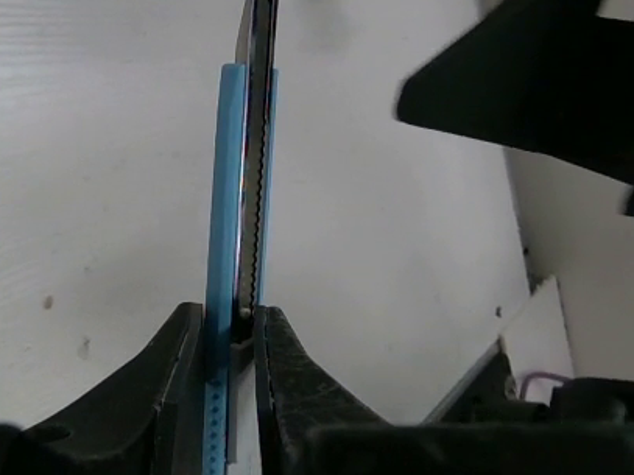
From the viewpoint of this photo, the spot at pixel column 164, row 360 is 0.101 metres away.
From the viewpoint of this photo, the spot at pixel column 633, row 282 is 0.745 metres away.
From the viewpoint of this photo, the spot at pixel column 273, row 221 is 0.378 metres away.
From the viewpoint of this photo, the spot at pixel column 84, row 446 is 0.063 metres away.
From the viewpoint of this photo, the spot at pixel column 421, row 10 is 0.571 metres away.
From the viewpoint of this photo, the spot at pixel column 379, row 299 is 0.469 metres away.
